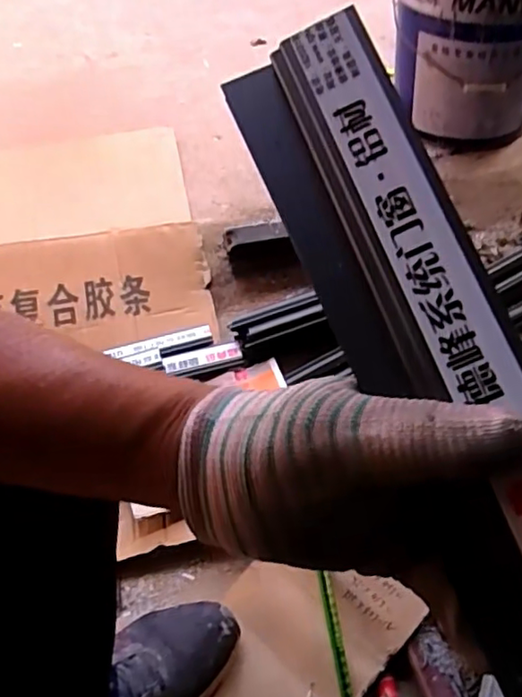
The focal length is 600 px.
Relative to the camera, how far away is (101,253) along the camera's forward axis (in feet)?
3.15

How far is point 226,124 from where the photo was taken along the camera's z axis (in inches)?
46.45

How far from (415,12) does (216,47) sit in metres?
0.51

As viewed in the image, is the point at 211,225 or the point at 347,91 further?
the point at 211,225

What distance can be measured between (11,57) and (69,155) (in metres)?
0.45

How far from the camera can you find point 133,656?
0.63 meters

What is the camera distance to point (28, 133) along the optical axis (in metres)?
1.16

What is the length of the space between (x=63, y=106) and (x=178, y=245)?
1.536ft

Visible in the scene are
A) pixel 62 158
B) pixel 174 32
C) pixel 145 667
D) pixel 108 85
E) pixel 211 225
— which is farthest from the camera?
pixel 174 32

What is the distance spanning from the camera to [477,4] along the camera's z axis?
0.92m

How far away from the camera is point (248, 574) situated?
71.8 cm

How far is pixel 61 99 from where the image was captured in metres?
1.25

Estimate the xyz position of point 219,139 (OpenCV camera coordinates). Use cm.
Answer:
(-6.9, -39.0, 115.9)

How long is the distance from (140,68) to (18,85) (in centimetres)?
25.2

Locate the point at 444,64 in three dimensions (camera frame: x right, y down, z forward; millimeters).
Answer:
(312, -476, 989)

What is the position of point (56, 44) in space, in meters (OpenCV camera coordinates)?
(-0.428, -0.655, 1.395)

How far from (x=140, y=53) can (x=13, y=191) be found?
53.6cm

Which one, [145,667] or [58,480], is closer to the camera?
[58,480]

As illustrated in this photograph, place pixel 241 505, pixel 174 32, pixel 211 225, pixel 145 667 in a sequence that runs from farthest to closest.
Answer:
pixel 174 32 > pixel 211 225 > pixel 145 667 > pixel 241 505

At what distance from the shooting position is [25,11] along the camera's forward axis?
1.51 m

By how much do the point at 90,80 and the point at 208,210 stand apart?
49.0 cm

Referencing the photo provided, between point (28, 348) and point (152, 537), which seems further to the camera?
point (152, 537)

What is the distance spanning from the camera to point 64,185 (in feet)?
3.53
